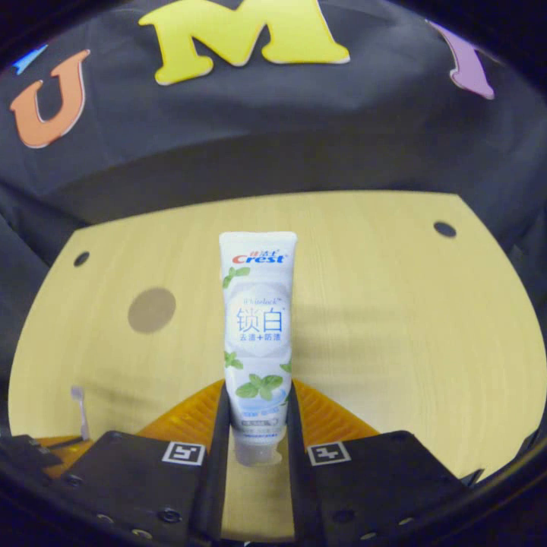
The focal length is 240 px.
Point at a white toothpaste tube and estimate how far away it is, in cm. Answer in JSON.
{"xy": [257, 253], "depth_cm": 11.8}
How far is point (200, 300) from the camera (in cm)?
40.4
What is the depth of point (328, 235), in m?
0.46
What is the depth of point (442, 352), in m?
0.27
